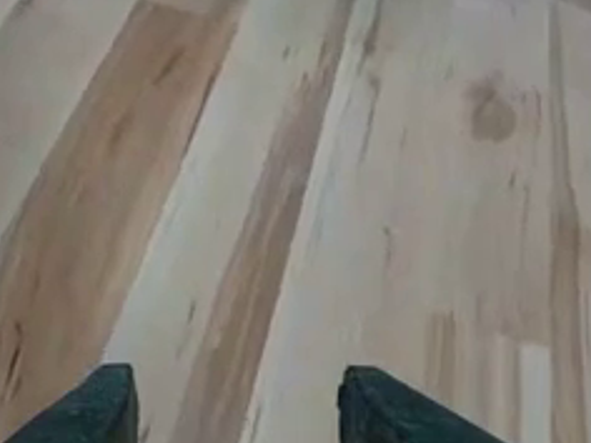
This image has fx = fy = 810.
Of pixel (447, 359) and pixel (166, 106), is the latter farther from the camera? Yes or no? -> Yes
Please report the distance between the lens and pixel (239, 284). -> The camera is separated from pixel (239, 284) by 10.1 inches.
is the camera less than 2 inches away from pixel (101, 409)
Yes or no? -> No
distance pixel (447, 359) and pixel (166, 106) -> From pixel (447, 359) to pixel (166, 106) it is 5.3 inches.
